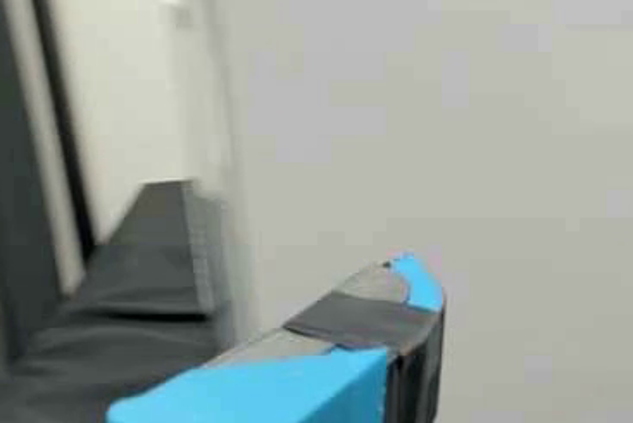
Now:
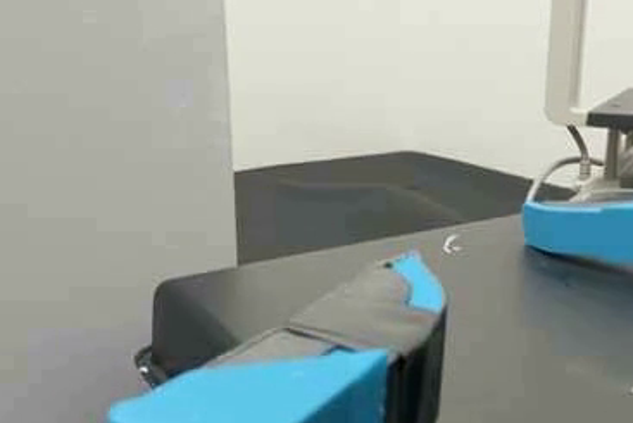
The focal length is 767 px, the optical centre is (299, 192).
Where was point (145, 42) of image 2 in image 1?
out of view
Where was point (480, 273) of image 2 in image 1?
out of view
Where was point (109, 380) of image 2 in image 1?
out of view
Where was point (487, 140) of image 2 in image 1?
out of view
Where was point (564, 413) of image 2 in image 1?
out of view
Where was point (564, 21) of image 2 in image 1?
out of view
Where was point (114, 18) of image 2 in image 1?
out of view
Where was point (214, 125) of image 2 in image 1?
out of view
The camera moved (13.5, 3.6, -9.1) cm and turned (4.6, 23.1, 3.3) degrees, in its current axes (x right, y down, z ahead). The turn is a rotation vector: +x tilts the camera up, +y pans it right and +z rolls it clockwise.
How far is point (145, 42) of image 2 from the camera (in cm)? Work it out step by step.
In image 1: out of view, so can't triangulate
Estimated depth ≈ 39.6 cm
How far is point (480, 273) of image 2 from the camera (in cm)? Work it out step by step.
In image 1: out of view, so can't triangulate
Estimated depth ≈ 38.7 cm
